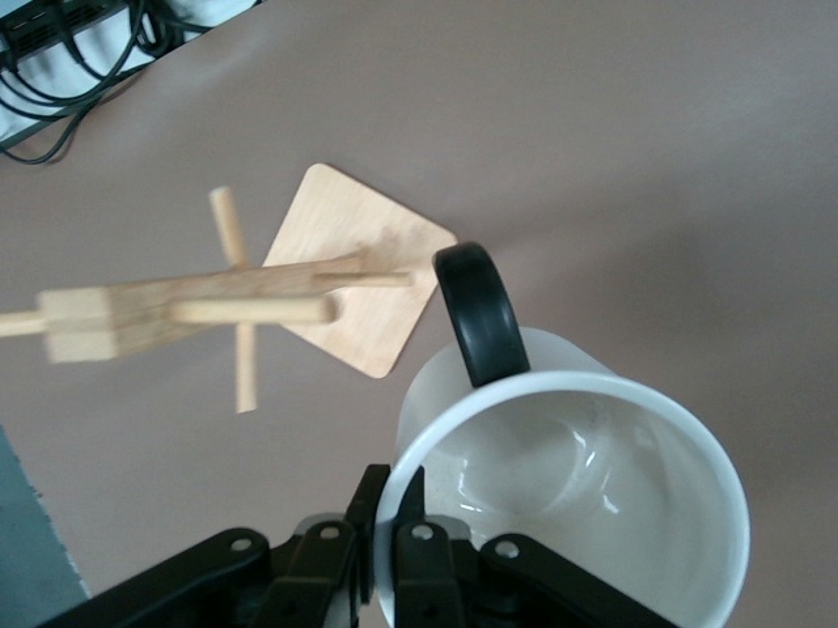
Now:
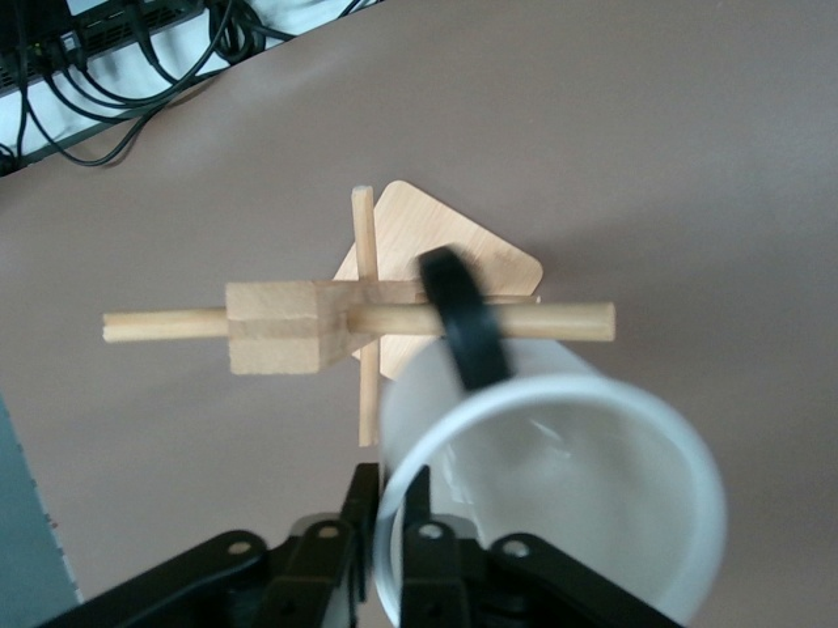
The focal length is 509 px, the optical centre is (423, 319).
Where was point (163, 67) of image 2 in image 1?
[89, 65]
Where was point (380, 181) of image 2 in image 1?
[301, 164]
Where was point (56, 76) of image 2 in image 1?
out of view
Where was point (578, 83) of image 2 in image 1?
[481, 58]
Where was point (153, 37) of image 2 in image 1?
[78, 35]
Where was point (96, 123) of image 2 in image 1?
[36, 122]
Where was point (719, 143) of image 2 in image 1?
[618, 110]
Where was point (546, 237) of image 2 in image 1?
[459, 210]
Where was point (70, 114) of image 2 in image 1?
[10, 115]
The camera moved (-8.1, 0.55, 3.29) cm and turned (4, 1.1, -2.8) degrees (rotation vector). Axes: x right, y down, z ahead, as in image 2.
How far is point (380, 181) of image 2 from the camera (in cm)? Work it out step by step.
Same point in image 1: (301, 164)
Lens distortion: small
With the camera's turn undone = (301, 164) rotated by (-4, -1.1, 2.8) degrees = (300, 196)
Disparity in x = 300 - 380 = -80 px
Pixels from centre = 300 - 423 = -123 px
Depth = (focal length * move right - pixels from centre * move ahead) / disparity = (509 * (-8.1) - (-123) * 3.29) / (-80) = (-4122.9 - (-404.67)) / (-80) = -3718.23 / (-80) = 46.5 cm
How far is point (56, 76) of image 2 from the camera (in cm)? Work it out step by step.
Same point in image 1: out of view, so can't triangulate
Estimated depth: about 49.5 cm
